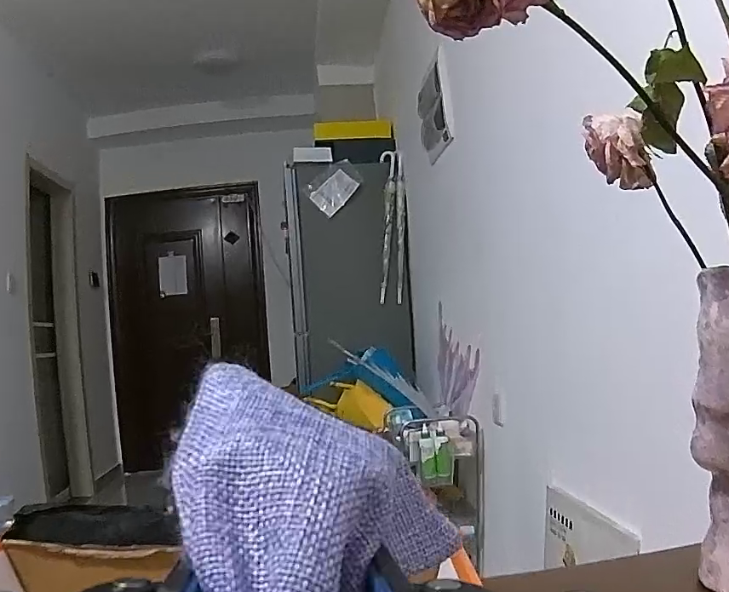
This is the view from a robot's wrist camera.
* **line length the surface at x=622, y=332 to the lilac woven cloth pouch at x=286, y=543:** 1.08 metres
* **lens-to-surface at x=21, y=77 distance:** 3.08 metres
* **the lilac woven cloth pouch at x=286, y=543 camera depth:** 0.11 metres
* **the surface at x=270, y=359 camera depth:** 4.72 metres
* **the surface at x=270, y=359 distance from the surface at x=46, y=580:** 4.37 metres
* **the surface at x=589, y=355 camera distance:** 1.21 metres
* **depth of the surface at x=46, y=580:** 0.38 metres
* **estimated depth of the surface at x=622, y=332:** 1.08 metres
